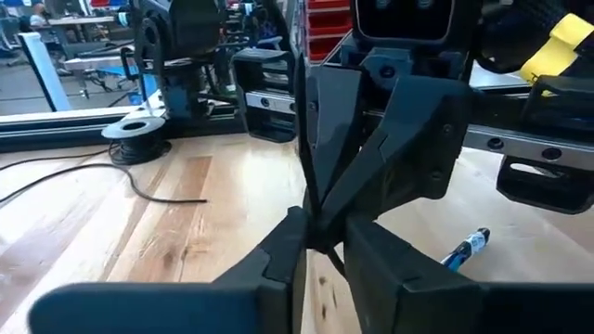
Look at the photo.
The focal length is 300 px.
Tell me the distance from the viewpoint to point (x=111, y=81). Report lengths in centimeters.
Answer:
325.5 cm
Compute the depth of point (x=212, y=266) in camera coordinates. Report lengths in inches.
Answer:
7.6 in
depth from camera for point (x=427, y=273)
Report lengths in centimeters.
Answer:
6.1 cm
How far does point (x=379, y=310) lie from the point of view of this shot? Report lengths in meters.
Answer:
0.069 m
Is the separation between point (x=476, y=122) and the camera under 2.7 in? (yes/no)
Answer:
No
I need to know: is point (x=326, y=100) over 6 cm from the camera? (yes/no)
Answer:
Yes
